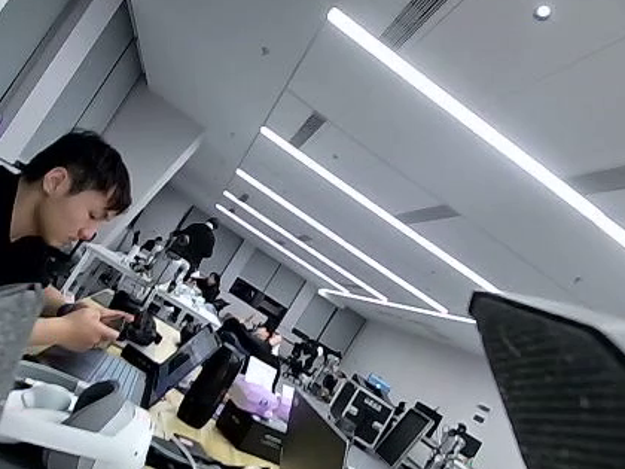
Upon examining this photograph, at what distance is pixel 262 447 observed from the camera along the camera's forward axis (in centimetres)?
108.8

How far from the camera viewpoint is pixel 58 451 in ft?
1.54

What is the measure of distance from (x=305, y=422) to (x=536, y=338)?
3.277ft

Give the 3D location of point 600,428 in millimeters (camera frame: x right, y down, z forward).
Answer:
(36, 25, 60)

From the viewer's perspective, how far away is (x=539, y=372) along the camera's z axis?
0.07 metres

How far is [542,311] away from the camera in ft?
0.24

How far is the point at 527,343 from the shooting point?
2.95 inches

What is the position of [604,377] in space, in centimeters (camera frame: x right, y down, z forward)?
(3.7, 1.8, 6.1)

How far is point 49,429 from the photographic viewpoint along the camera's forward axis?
472 millimetres

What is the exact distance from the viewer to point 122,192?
96.7 cm

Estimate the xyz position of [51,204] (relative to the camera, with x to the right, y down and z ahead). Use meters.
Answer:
(-0.538, -0.063, 0.885)

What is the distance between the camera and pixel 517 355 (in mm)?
77

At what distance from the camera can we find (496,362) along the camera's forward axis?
8.3 cm
